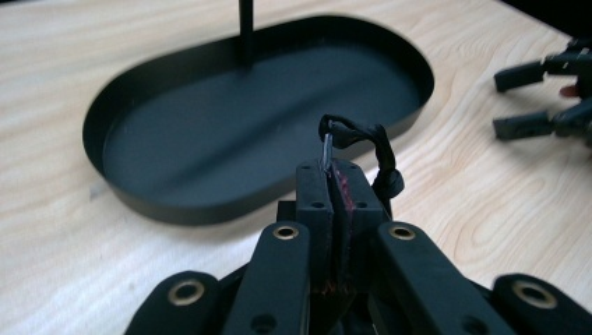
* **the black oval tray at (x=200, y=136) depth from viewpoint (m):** 0.24
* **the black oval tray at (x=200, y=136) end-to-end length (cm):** 30
